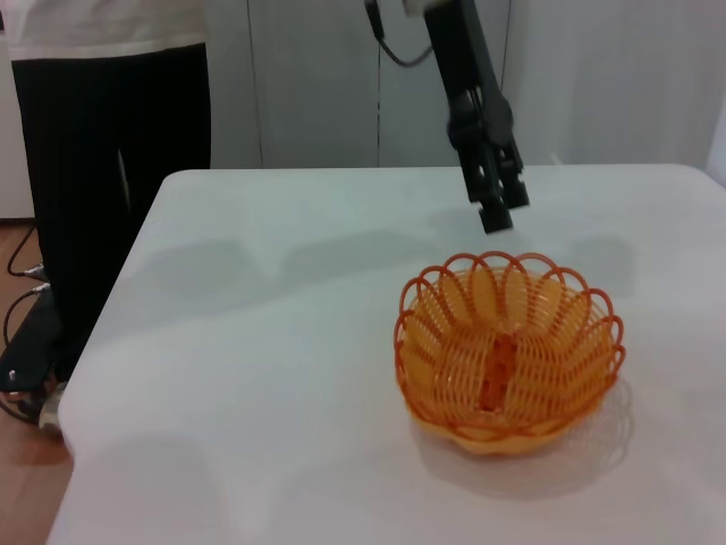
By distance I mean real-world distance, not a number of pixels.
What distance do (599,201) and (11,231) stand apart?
6.224 ft

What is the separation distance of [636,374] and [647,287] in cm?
12.4

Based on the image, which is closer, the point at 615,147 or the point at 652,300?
the point at 652,300

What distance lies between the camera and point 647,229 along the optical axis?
0.67 m

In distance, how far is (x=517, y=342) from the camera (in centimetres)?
47.3

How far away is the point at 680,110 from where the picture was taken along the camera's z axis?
0.95 metres

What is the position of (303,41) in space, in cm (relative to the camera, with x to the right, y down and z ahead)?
(-16.6, -57.5, 170.1)

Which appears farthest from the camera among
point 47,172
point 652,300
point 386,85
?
point 386,85

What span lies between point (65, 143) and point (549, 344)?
933 mm

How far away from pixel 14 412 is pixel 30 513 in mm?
265

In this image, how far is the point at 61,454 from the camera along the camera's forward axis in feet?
4.42

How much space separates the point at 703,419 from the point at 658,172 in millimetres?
428

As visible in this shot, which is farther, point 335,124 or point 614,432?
point 335,124

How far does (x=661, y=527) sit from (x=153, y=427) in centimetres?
29.0

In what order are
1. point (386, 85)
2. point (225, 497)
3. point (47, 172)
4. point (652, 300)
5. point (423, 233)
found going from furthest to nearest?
point (386, 85) → point (47, 172) → point (423, 233) → point (652, 300) → point (225, 497)

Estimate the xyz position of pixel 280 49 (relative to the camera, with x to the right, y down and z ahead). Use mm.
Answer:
(-222, -556, 1706)

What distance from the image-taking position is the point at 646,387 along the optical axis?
0.46 meters

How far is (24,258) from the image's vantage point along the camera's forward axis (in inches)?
75.90

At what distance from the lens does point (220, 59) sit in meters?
1.71

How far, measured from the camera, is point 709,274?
597 millimetres

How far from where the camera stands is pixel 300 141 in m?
1.84

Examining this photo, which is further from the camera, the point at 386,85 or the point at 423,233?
the point at 386,85

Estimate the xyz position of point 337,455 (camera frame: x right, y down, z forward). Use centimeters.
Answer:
(-1.9, 10.5, 39.9)
